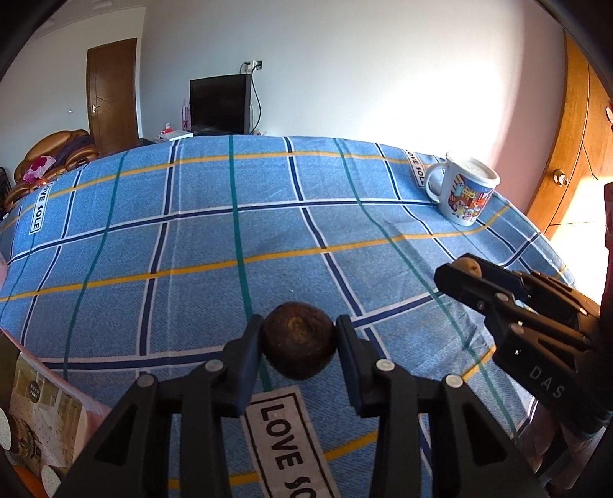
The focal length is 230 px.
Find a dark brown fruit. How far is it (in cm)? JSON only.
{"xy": [298, 340], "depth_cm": 10.1}
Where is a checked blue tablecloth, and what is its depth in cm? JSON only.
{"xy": [192, 238], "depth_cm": 20.9}
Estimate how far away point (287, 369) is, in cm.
10.0
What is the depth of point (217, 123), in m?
1.42
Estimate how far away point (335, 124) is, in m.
1.10
